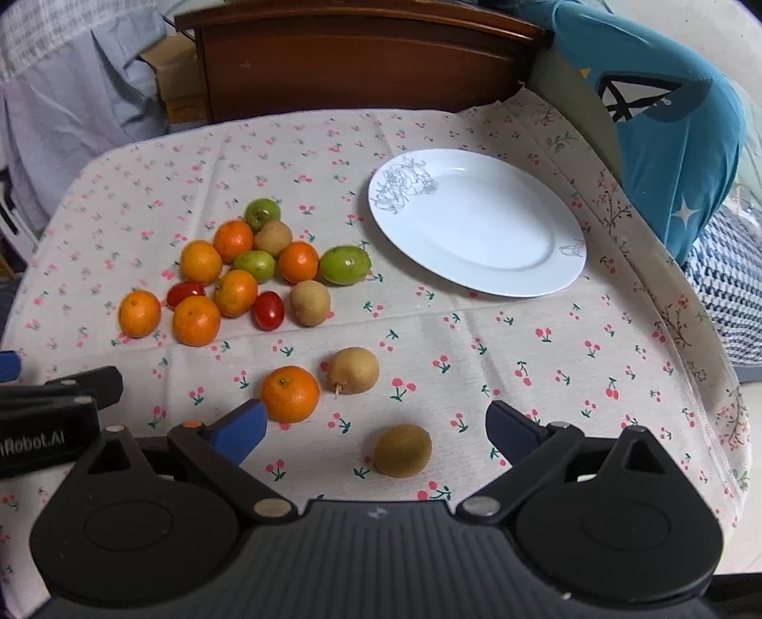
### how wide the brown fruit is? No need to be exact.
The width across the brown fruit works out to 3cm.

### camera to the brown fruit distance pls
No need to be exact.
From where the picture was taken, the brown fruit is about 19cm away.

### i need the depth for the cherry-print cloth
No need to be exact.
The z-distance from the camera to the cherry-print cloth is 23cm.

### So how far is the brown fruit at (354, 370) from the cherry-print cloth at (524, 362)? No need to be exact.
The brown fruit and the cherry-print cloth sit about 12cm from each other.

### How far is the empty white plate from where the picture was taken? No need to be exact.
From the viewpoint of this photo, the empty white plate is 30cm away.

